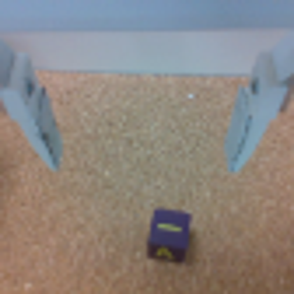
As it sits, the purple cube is 36 millimeters tall.
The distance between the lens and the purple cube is 321 millimeters.
